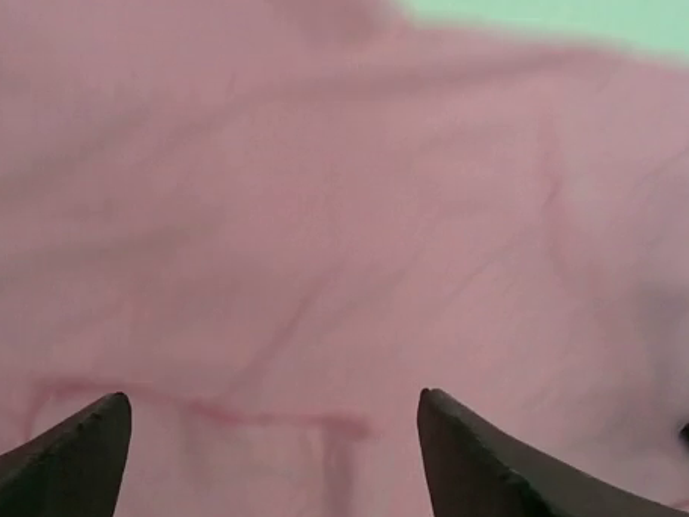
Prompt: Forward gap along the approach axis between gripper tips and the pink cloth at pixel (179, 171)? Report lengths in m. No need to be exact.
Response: The along-axis distance from the fingertips to the pink cloth at pixel (179, 171) works out to 0.12m.

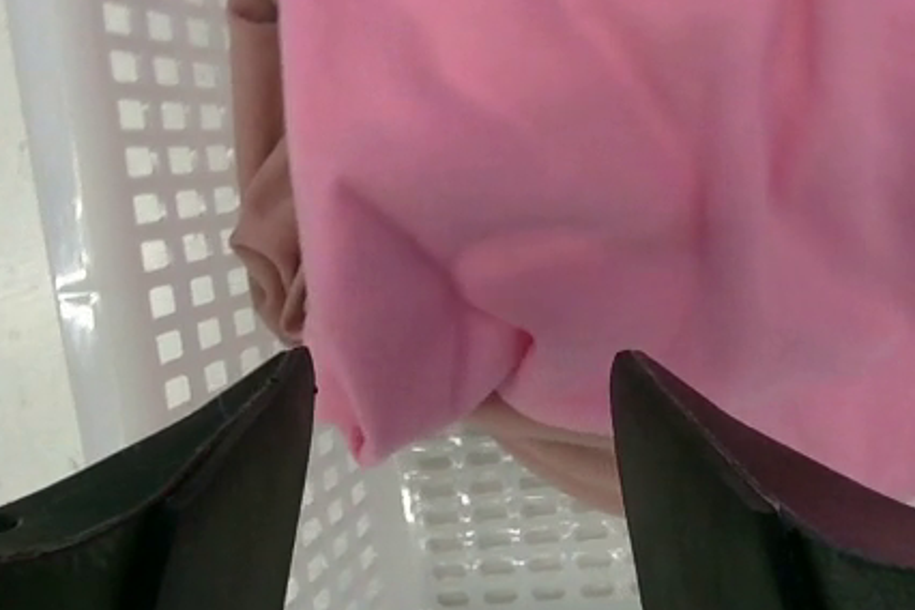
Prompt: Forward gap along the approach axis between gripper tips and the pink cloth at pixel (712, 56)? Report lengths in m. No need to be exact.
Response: The along-axis distance from the fingertips to the pink cloth at pixel (712, 56) works out to 0.06m.

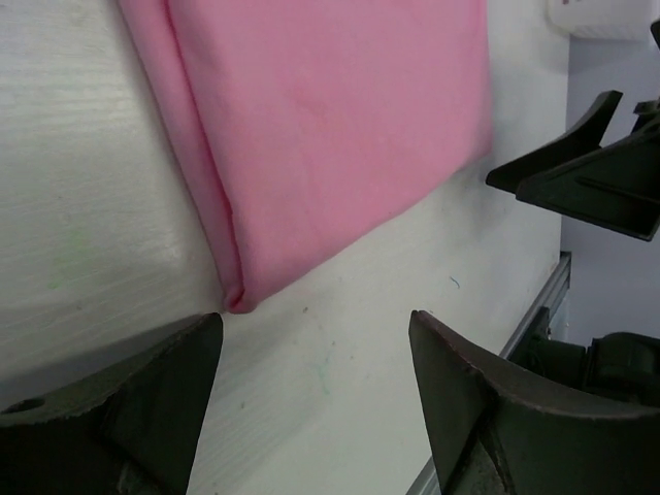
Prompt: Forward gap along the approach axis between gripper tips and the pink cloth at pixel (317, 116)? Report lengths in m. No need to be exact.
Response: The along-axis distance from the fingertips to the pink cloth at pixel (317, 116) works out to 0.07m.

